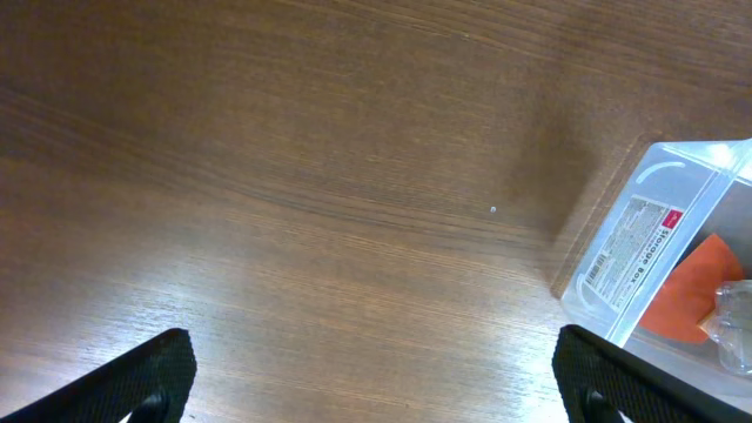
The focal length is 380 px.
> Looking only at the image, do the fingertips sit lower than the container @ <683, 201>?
Yes.
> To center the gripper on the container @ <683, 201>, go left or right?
Pretty sure it's right.
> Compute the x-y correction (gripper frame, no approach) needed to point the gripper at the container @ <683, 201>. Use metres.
You'd move 0.199 m right and 0.029 m down.
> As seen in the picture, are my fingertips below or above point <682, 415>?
In the picture, the fingertips are above point <682, 415>.
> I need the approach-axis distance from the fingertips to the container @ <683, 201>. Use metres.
0.153 m along the approach axis.
